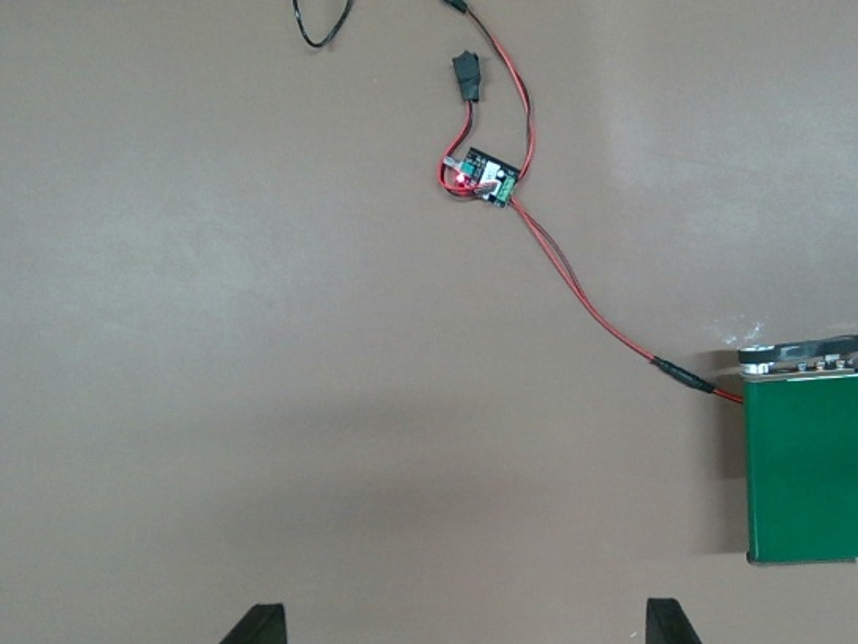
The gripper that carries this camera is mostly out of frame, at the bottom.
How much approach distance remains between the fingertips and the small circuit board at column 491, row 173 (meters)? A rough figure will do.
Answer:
0.38m
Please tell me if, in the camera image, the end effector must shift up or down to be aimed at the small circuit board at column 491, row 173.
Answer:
Up
